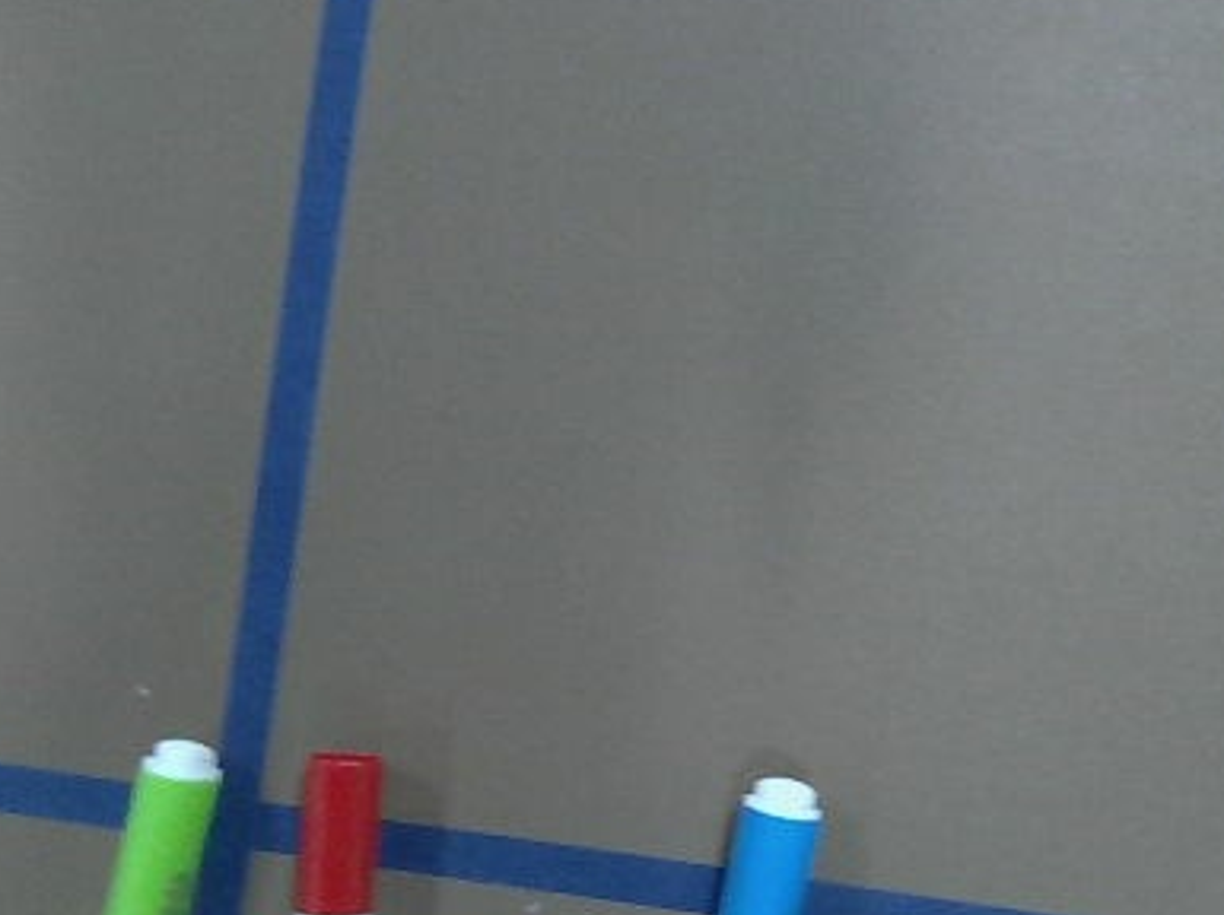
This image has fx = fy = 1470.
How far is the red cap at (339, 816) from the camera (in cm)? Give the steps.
Actual size ~ 3.1 cm
Edges: (332, 912), (345, 754)
Size in pixels = sqrt((345 - 332)**2 + (912 - 754)**2) = 159 px
Distance from the camera = focal length * actual size / size in pixels = 1470 * 3.1 / 159 = 28.7 cm
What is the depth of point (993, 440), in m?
0.30
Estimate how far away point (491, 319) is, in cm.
30.4
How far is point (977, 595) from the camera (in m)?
0.30
